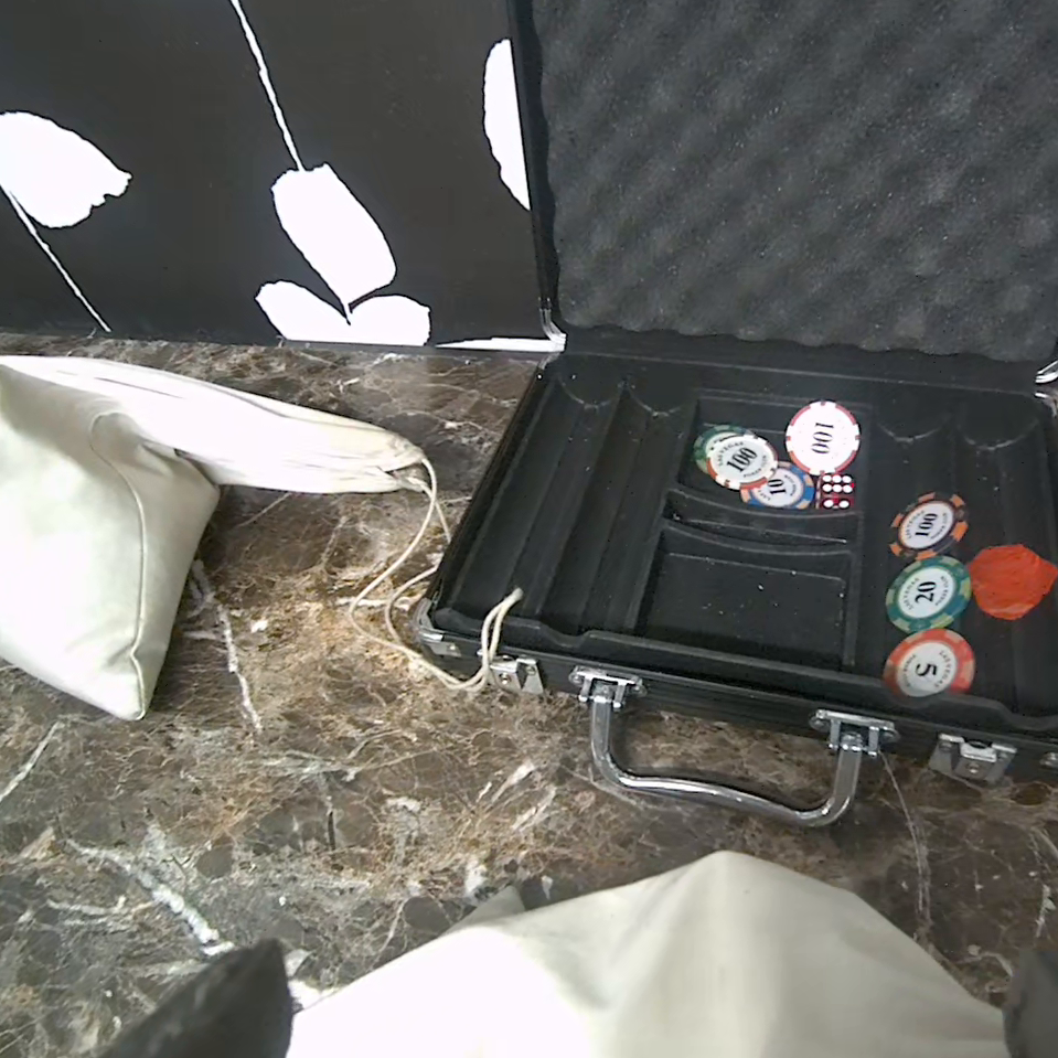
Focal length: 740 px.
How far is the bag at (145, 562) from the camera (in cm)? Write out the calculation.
Actual size ≈ 14.8 cm
Opposite edges: (108, 710), (193, 379)
Apparent size = √((193 − 108)² + (710 − 379)²) = 342 px
Distance from the camera = focal length × actual size ÷ apparent size = 740 × 14.8 ÷ 342 = 32.0 cm
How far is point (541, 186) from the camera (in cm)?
42.0
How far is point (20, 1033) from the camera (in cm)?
28.4
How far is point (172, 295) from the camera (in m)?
0.587
